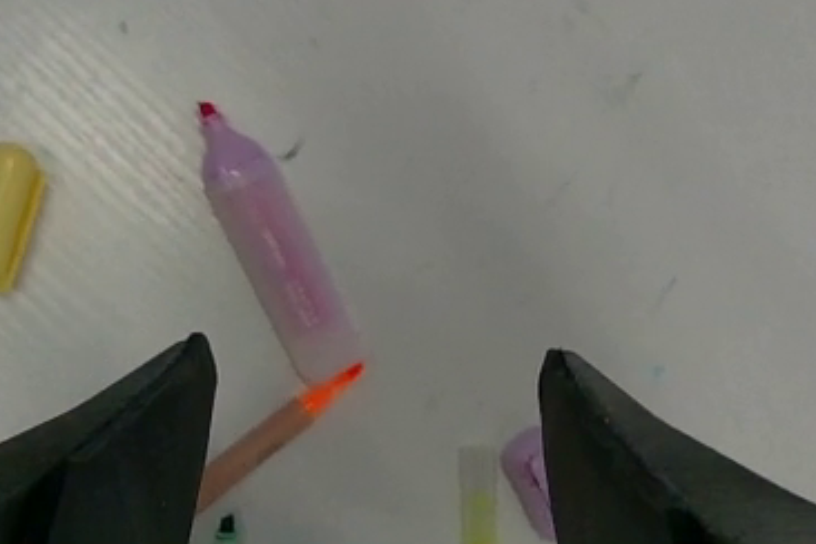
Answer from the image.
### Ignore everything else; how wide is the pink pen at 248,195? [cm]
About 2.6 cm

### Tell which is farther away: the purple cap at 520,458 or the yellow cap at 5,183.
The purple cap

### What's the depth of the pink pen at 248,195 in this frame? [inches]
About 12.0 in

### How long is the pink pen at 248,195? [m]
About 0.105 m

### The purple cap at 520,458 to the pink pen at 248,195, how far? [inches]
About 5.6 in

